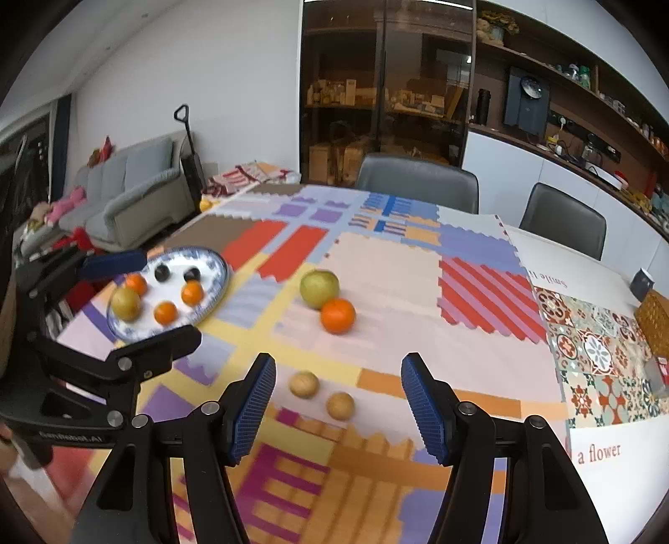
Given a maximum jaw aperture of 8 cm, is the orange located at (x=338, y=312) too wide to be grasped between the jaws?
No.
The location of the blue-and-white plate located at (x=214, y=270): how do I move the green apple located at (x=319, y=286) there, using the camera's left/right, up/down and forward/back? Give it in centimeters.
17.1 left; 2.5 up; 6.4 forward
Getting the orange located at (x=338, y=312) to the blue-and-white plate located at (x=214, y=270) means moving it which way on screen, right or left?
left
